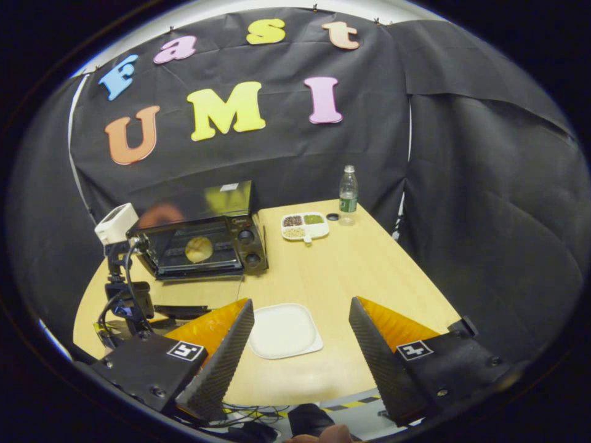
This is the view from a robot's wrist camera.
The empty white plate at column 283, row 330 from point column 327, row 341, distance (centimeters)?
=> 9.3 centimeters.
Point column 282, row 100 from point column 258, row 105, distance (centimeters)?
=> 11.4 centimeters.
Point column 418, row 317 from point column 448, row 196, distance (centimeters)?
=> 65.2 centimeters.
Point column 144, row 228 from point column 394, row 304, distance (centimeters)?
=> 63.3 centimeters.
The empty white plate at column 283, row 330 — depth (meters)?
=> 0.347 meters.
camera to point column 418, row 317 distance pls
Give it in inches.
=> 12.4 inches.
